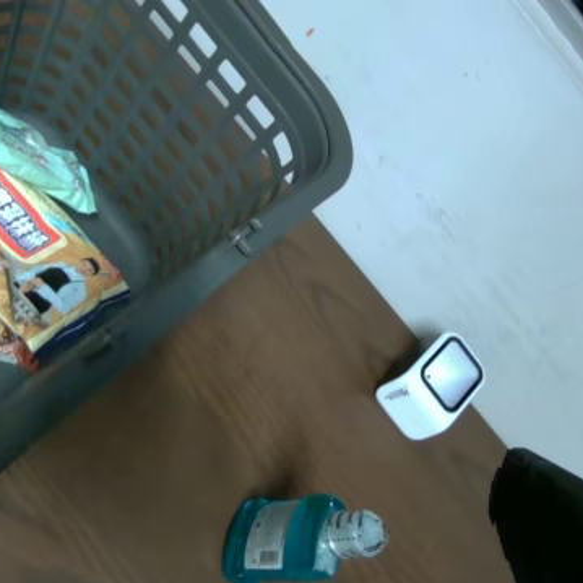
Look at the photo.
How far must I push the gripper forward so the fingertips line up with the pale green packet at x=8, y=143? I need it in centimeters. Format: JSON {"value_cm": 37.9}
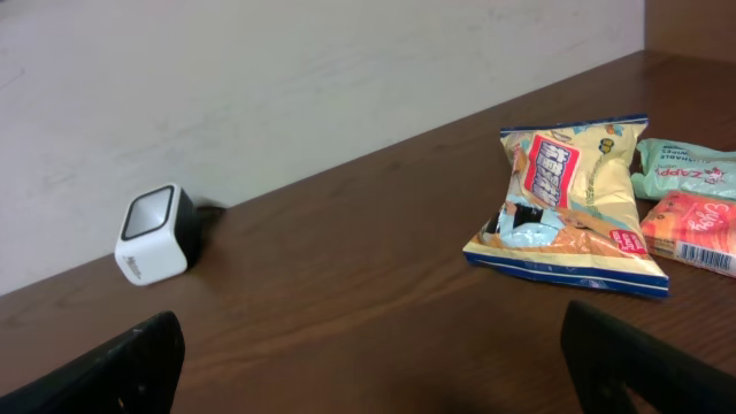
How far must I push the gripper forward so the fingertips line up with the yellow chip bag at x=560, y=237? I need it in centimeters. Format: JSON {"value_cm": 15.6}
